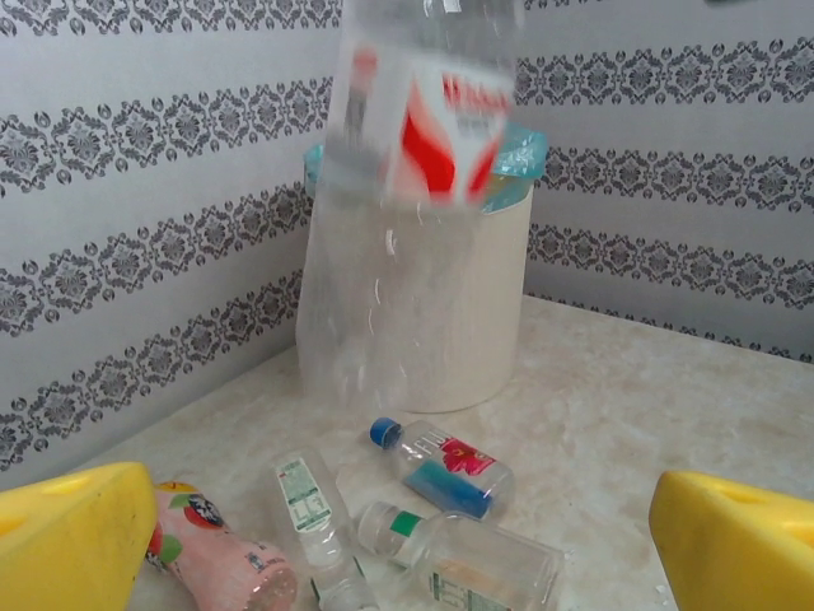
If the blue-capped bottle located at <459, 477> were shoved sideways into the pink-labelled bottle located at <233, 573>, which side of the blue-capped bottle located at <459, 477> would take the hit, right or left, as the camera sees it? Answer: Left
The pink-labelled bottle located at <233, 573> gets reached by a sideways scan starting at the image centre if the scan goes which way, right or left? Answer: Left
